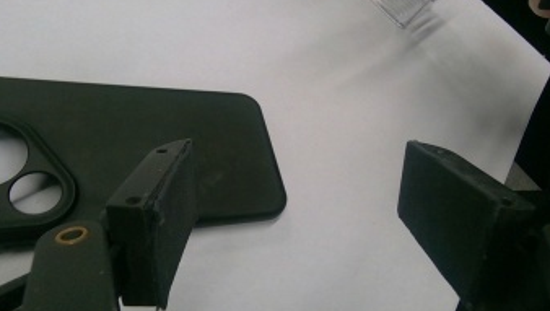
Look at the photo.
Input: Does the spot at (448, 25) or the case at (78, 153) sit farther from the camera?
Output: Farther: the spot at (448, 25)
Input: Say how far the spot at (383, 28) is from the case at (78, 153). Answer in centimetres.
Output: approx 29.9 centimetres
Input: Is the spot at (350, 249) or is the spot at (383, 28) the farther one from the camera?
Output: The spot at (383, 28) is more distant.
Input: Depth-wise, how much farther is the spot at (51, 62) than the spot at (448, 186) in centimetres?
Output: I'd say 9.0 centimetres.
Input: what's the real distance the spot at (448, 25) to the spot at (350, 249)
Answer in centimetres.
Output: My estimate is 33.5 centimetres.
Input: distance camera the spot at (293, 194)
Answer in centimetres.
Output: About 20.4 centimetres from the camera.
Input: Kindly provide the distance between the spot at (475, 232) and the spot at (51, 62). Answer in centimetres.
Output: I'd say 19.8 centimetres.
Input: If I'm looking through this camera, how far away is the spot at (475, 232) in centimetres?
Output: That's 7.8 centimetres.
